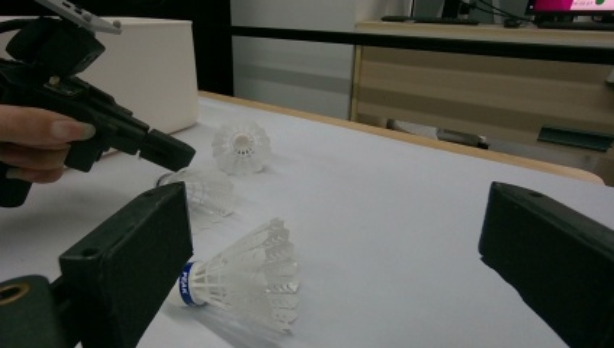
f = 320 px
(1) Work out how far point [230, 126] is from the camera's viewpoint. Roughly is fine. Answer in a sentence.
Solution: The camera is separated from point [230, 126] by 14 inches.
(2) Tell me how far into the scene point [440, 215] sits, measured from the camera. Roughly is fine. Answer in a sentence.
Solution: The camera is separated from point [440, 215] by 11 inches.
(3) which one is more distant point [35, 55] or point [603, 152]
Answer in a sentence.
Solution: Between point [35, 55] and point [603, 152], the one lying at greater depth is point [603, 152].
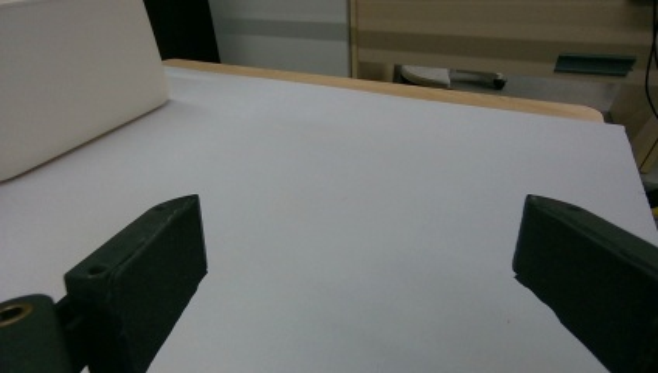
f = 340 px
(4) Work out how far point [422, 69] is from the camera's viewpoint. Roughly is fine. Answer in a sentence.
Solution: The camera is separated from point [422, 69] by 78 inches.
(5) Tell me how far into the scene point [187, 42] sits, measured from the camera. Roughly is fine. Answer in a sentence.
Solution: The camera is separated from point [187, 42] by 55 inches.
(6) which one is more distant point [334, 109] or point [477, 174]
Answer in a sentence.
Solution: Between point [334, 109] and point [477, 174], the one lying at greater depth is point [334, 109].
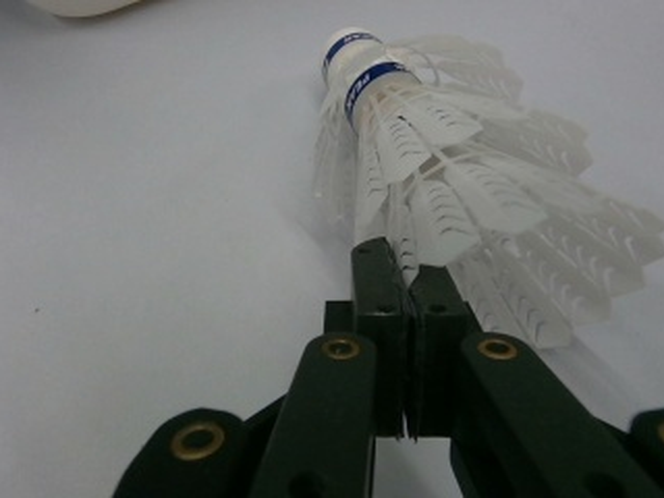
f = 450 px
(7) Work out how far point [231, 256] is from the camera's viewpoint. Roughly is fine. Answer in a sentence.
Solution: The camera is separated from point [231, 256] by 6 inches.
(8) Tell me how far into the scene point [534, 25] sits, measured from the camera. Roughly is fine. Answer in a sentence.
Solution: The camera is separated from point [534, 25] by 8 inches.
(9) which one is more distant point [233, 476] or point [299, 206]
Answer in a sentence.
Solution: Between point [233, 476] and point [299, 206], the one lying at greater depth is point [299, 206].
